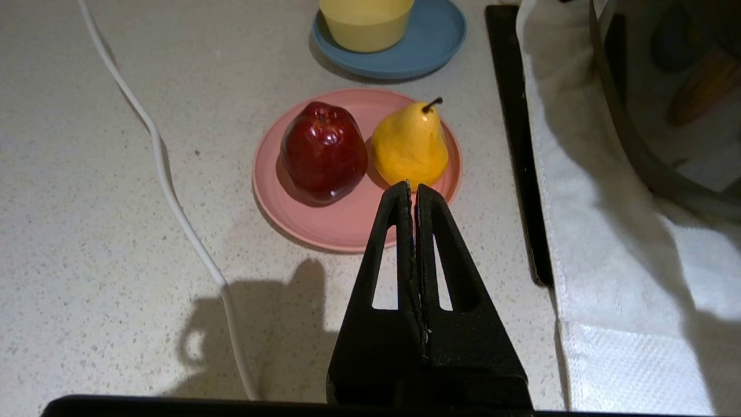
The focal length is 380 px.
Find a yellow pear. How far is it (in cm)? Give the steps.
Location: (410, 145)
Opposite edges: (372, 151), (446, 141)
Apparent size = √((446 − 372)² + (151 − 141)²) = 75 px
Physical size ≈ 6.6 cm
Depth = focal length × physical size / apparent size = 380 × 6.6 / 75 = 33.4 cm
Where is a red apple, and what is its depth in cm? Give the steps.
Location: (323, 152)
Opposite edges: (293, 121), (356, 185)
Apparent size = √((356 − 293)² + (185 − 121)²) = 90 px
Physical size ≈ 7.6 cm
Depth = focal length × physical size / apparent size = 380 × 7.6 / 90 = 32.1 cm
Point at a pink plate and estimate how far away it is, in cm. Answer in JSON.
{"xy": [342, 223], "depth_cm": 34.8}
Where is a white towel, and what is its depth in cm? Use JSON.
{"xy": [602, 278], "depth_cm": 31.3}
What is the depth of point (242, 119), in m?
0.43
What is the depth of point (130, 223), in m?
0.36
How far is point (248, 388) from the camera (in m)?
0.28
